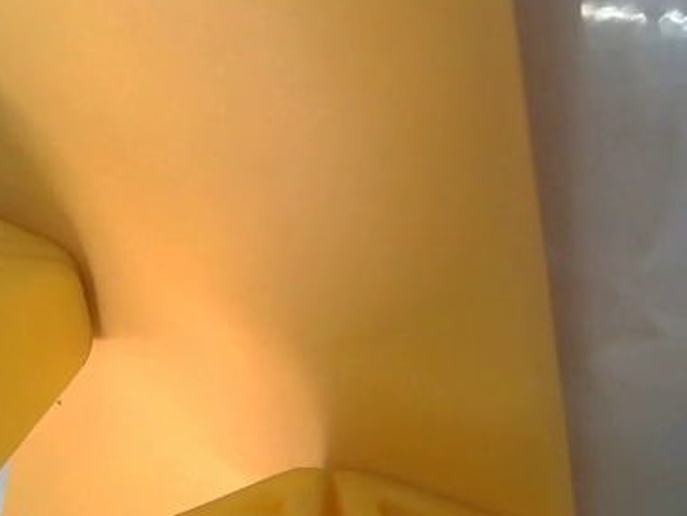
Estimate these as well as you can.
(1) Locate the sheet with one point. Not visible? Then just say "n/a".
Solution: (239,70)
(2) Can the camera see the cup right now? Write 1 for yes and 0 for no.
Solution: 0
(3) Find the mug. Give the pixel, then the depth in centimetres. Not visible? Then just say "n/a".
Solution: n/a
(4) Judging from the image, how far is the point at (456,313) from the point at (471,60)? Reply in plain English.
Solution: My estimate is 2.4 cm.
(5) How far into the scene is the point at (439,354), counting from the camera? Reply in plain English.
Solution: It's about 7.6 cm away.
